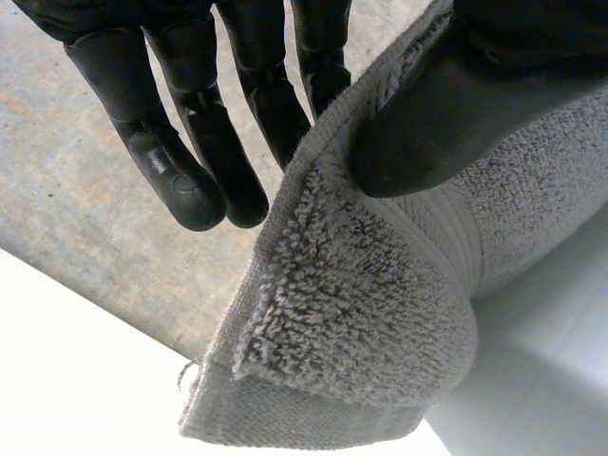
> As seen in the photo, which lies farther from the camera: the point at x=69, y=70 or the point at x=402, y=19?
point at x=402, y=19
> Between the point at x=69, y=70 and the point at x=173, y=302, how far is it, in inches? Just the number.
17.6
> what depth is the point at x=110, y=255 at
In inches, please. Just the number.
26.8
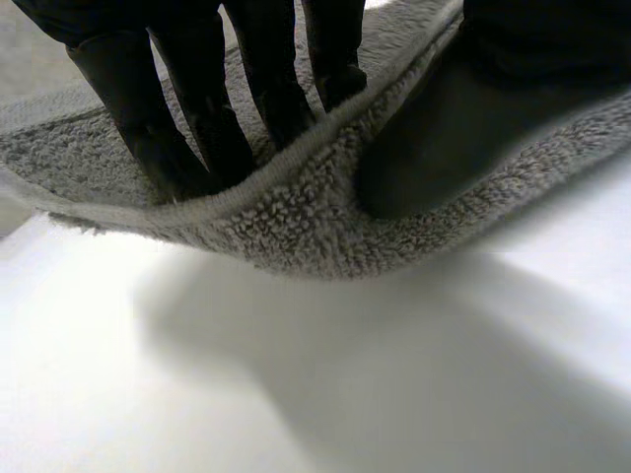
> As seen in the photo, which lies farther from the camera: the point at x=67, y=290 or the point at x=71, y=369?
point at x=67, y=290
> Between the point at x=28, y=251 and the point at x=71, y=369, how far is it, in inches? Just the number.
9.6
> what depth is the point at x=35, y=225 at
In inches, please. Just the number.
19.5
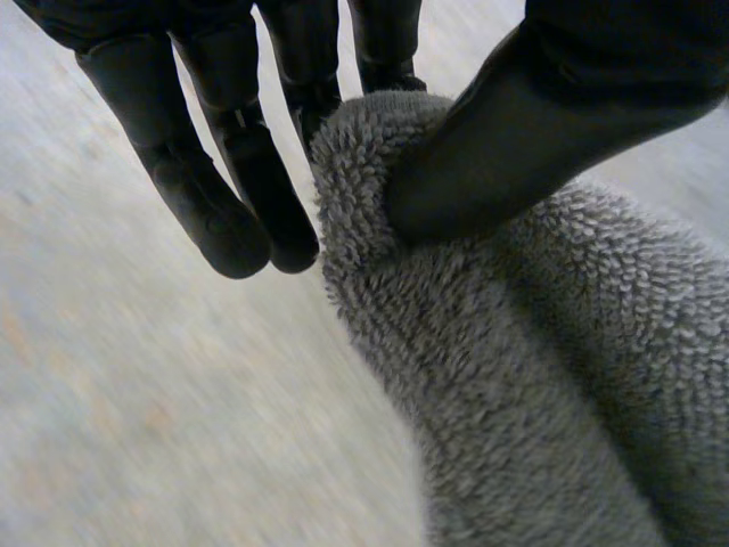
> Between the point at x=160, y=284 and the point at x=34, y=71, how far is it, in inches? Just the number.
13.6
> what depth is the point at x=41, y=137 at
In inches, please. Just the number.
23.3
